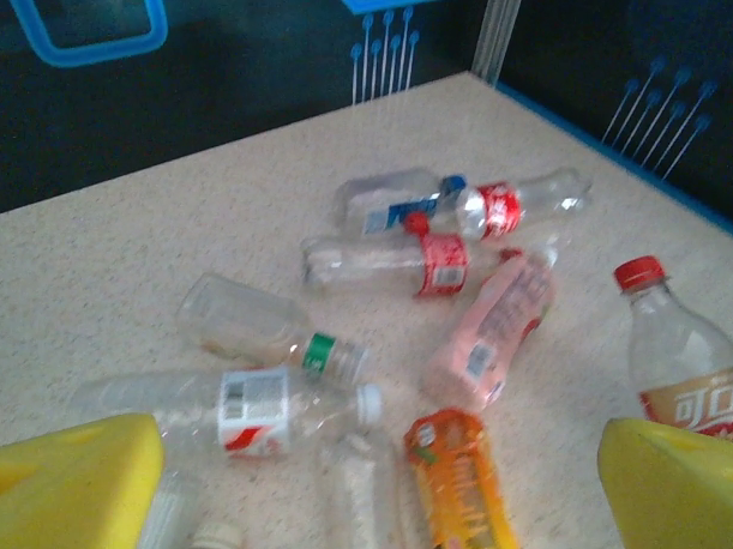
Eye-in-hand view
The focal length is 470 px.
How distant is the red-capped bottle at (690, 368) from the surface at (116, 353) in meters? Round it.
approx. 0.45 metres
Between the surface at (262, 49) and the red-capped bottle at (690, 368), what's closest to the camera?
the red-capped bottle at (690, 368)
Need depth of the surface at (49, 85) from the camera. I need it in meters. Round it.
approx. 0.48 metres
Which one's nearer, the surface at (210, 118) or the orange-labelled bottle at (462, 487)?
the orange-labelled bottle at (462, 487)
Measure the surface at (49, 85) to the orange-labelled bottle at (462, 487), straight line. I need it in meters. Round it.
approx. 0.55 metres
Please report the distance between the lens and the surface at (644, 487). I need it in meters. Round it.
approx. 0.08 metres
